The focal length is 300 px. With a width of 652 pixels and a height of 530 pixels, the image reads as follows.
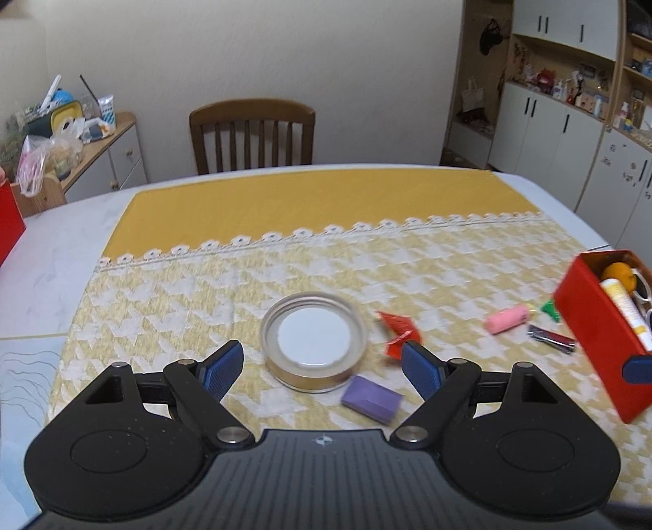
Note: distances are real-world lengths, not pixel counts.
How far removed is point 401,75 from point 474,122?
77.84 inches

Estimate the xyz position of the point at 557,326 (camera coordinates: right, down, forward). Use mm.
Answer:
(246, 58, 246)

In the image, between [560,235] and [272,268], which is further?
[560,235]

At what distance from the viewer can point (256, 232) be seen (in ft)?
1.120

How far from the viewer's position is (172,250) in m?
0.311

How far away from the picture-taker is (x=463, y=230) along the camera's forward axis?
0.368 m

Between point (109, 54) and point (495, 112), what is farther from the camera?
point (495, 112)

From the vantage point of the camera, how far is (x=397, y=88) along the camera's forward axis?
1.037 metres

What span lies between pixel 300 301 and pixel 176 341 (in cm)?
10.8

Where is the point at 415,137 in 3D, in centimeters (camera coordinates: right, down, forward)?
(40.3, -58.8, 120.3)

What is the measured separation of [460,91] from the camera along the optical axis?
2.428 m

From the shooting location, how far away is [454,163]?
8.264ft

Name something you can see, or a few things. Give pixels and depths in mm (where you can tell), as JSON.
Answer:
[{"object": "red tin", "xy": [591, 326]}, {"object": "cluttered side cabinet", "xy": [94, 151], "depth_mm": 571}, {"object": "wooden chair", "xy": [252, 111], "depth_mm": 903}, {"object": "purple block", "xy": [372, 398], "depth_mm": 184}, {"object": "pink tube", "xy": [507, 320], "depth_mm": 238}, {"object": "red wrapper", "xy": [397, 332], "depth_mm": 227}]

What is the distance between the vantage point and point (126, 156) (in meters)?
0.764

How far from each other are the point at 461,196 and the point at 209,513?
0.497 meters

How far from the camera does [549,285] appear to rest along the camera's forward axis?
0.965 ft

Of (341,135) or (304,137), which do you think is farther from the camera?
(341,135)

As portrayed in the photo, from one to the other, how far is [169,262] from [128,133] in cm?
79.8
